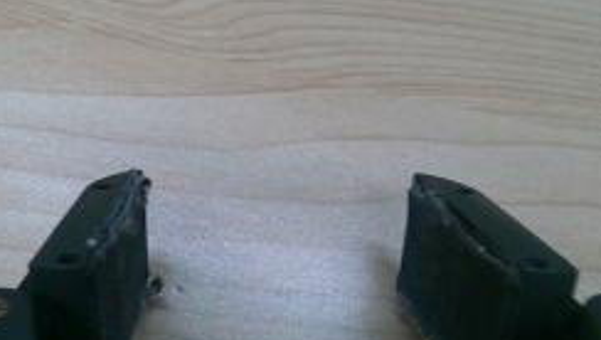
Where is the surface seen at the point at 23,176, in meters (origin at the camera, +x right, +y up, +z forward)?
(-0.062, -0.001, 0.112)

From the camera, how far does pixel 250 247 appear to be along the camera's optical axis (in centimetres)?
11.0

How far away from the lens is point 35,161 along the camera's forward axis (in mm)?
115

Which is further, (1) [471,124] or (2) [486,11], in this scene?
(2) [486,11]

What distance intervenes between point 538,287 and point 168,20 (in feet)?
0.366

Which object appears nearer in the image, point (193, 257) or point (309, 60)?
point (193, 257)

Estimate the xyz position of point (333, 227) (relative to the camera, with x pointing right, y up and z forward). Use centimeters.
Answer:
(0.7, -1.2, 11.5)

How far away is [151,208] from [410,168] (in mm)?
59

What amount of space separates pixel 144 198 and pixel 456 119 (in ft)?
0.265

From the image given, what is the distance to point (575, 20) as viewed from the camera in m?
0.158

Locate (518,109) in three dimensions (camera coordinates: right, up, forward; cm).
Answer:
(5.2, 1.4, 13.9)

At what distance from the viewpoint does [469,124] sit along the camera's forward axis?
5.29 inches

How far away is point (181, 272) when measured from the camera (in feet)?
0.345

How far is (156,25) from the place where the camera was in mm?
141

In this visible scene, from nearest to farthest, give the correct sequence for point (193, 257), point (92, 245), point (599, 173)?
point (92, 245), point (193, 257), point (599, 173)

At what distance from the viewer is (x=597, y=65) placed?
150 millimetres

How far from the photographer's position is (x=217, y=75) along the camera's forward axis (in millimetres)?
134

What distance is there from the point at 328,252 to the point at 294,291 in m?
0.011

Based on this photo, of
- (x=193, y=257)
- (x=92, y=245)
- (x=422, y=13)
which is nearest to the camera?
(x=92, y=245)

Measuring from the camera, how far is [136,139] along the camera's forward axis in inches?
4.76

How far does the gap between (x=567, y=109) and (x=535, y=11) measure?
0.034 m

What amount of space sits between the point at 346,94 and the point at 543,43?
57mm

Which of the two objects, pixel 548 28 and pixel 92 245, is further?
pixel 548 28
